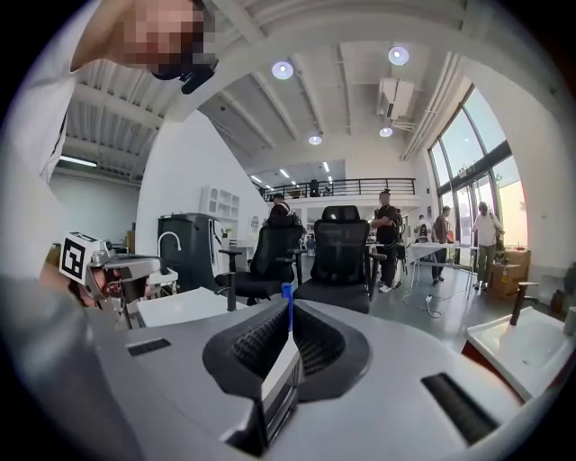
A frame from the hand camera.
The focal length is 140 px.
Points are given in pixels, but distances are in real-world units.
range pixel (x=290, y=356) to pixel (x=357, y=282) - 0.9m
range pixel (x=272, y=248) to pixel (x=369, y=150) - 6.6m
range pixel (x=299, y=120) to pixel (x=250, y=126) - 2.2m
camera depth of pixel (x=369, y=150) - 5.1m
